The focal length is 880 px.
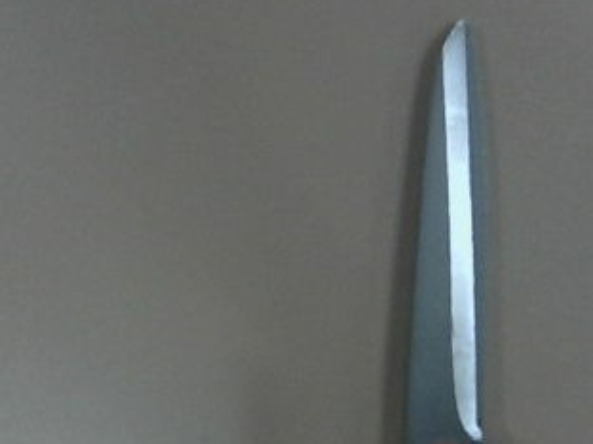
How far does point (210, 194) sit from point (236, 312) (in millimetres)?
23

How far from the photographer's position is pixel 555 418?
163 mm

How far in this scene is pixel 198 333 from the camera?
171 mm

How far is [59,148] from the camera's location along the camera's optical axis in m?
0.171

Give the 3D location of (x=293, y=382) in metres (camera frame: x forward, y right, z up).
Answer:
(0.169, -0.001, -0.031)

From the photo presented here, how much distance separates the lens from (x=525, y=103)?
6.27 inches

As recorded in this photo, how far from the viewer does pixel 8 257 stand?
174 millimetres

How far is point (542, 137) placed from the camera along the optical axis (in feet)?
0.523

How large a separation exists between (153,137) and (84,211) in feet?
0.065

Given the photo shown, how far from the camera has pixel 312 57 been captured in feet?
0.537

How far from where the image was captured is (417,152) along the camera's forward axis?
6.41 inches

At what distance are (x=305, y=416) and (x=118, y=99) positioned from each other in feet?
0.230

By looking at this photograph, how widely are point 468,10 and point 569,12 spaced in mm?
18

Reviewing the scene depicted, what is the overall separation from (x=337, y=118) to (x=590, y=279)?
55mm

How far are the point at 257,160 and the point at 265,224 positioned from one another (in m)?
0.012

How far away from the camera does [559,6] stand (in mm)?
157

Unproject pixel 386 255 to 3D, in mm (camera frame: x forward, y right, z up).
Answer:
(165, 17, -6)

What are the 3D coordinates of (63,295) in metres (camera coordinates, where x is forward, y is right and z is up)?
(0.174, -0.045, -0.014)
